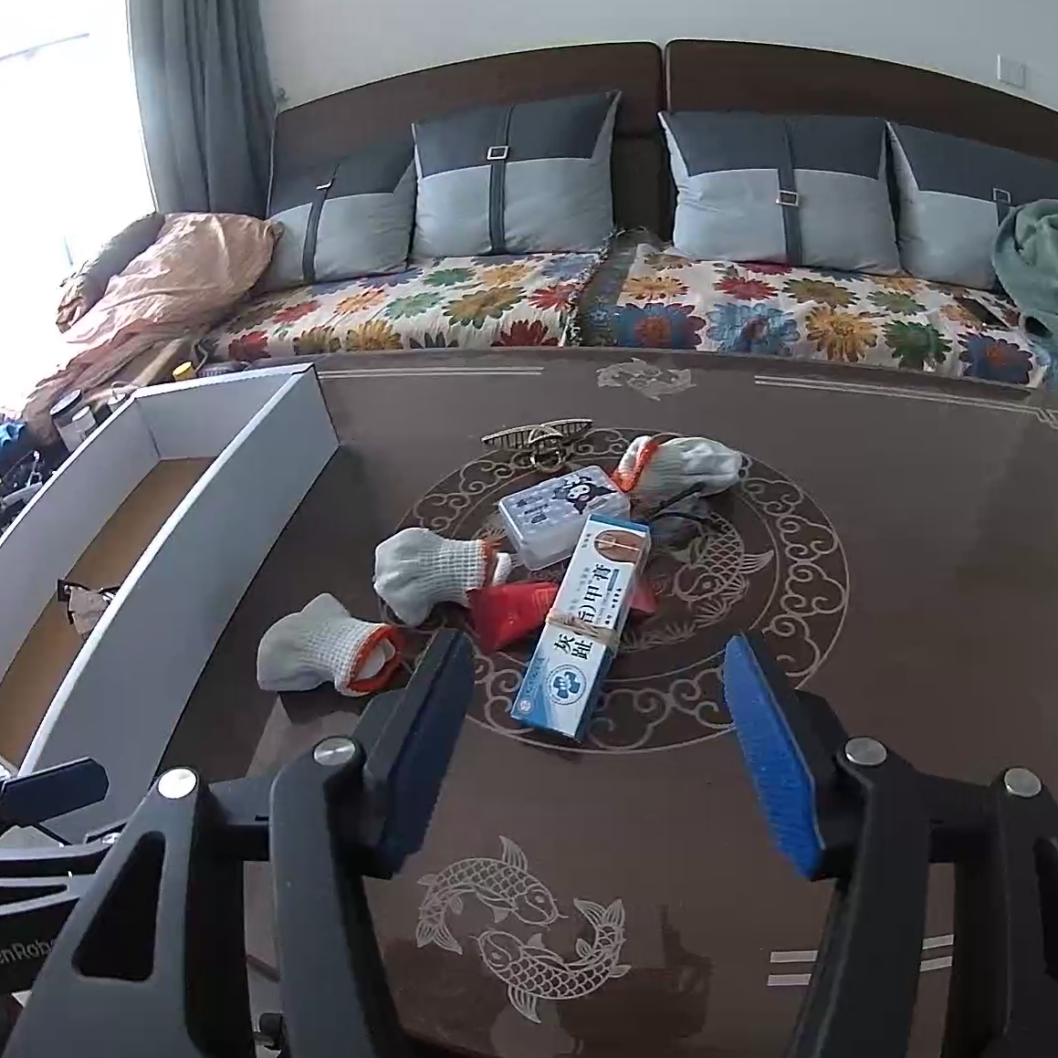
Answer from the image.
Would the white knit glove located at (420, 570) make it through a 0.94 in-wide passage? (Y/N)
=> N
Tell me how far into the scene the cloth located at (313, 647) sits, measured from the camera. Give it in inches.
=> 13.0 in
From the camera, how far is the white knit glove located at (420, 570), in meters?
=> 0.376 m
